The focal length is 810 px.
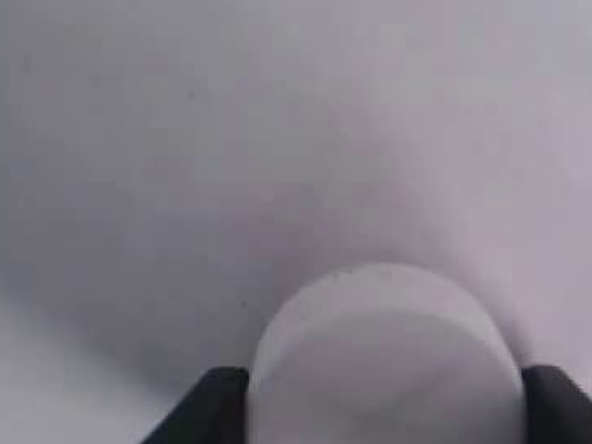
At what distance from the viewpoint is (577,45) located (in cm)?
11.1

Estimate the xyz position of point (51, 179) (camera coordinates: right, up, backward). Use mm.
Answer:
(-38, 7, -133)

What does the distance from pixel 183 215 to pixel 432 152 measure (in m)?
0.041

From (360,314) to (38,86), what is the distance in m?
0.065

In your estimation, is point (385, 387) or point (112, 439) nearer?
point (385, 387)

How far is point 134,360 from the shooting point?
0.140 meters

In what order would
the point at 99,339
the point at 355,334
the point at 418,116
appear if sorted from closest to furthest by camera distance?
the point at 355,334
the point at 418,116
the point at 99,339

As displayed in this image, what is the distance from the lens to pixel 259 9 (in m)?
0.119

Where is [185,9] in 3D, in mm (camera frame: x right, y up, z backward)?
(-16, 31, -121)

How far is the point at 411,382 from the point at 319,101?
45 mm

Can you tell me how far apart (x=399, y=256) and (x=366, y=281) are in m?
0.017

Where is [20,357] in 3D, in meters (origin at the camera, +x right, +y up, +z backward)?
(-0.046, -0.023, -0.144)

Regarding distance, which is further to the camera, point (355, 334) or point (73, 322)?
point (73, 322)

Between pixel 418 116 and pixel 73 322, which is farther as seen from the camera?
pixel 73 322

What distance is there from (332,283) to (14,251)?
5.6 cm

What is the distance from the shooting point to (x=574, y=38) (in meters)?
0.111

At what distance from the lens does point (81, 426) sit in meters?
0.146

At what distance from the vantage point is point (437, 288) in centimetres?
10.9

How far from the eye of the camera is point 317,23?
11.8cm

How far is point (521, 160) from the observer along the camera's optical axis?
11.7 cm

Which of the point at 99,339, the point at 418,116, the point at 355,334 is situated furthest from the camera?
the point at 99,339

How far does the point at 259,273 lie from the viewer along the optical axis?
0.131 meters

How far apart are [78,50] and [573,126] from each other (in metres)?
0.075
